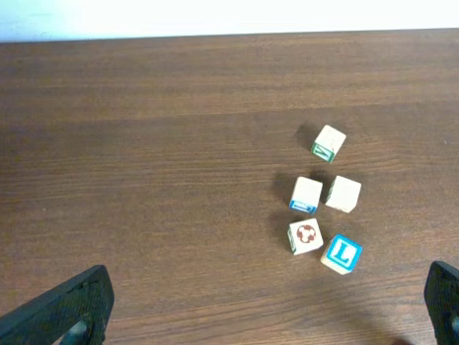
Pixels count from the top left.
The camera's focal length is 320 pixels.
In this image, how far are the gripper's fingertips from the blue-and-white-topped block seen at (342, 255)? Approx. 0.265 m
